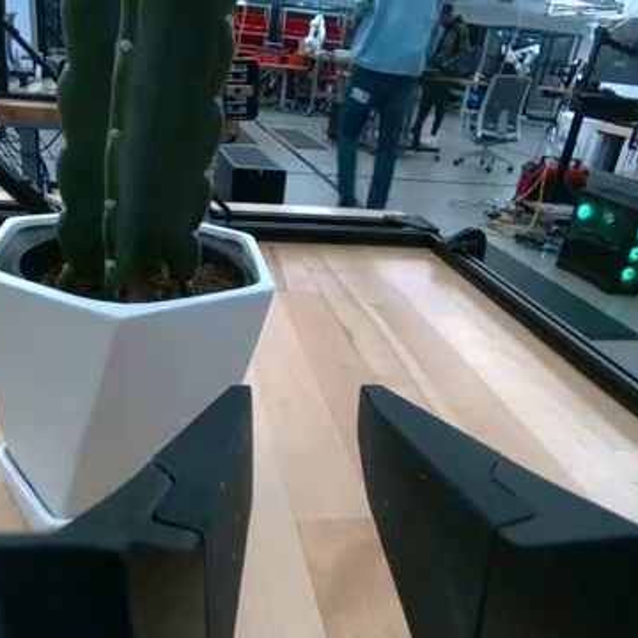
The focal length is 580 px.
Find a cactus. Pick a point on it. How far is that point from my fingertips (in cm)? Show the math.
Where the fingertips would meet: at (314, 414), depth ≈ 10.9 cm
Cactus: at (147, 45), depth ≈ 20.6 cm
Forward = object depth - fingertip depth = 20.6 - 10.9 = 9.7 cm
Right of the fingertips ≈ -5.1 cm
Down from the fingertips ≈ -11.6 cm
Total distance = sqrt(forward^2 + right^2 + down^2) = sqrt(9.7^2 + (-5.1)^2 + (-11.6)^2) = 16.0 cm
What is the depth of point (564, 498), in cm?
6.6
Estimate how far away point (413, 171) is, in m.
5.15
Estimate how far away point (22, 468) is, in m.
0.29
